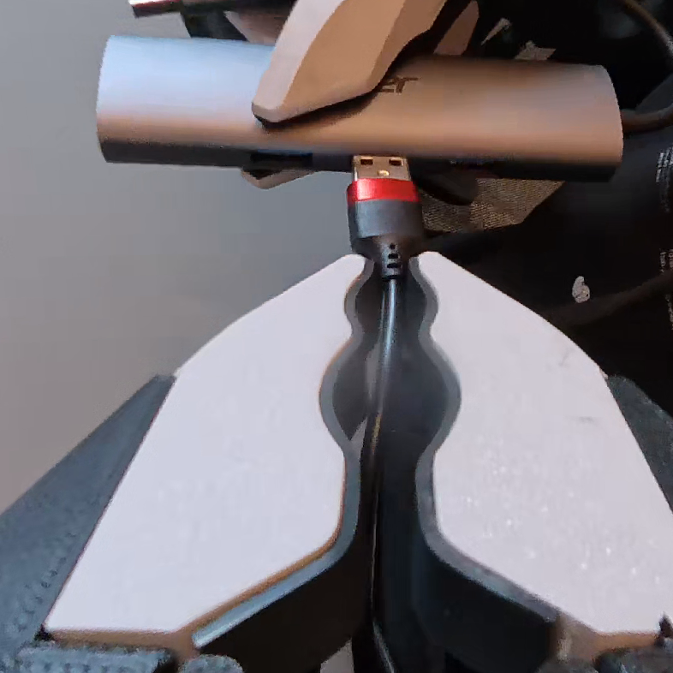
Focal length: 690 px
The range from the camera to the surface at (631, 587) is 2.6 inches.
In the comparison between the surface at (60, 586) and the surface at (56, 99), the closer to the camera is the surface at (60, 586).
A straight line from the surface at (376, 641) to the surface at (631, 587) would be 8.6 inches long.
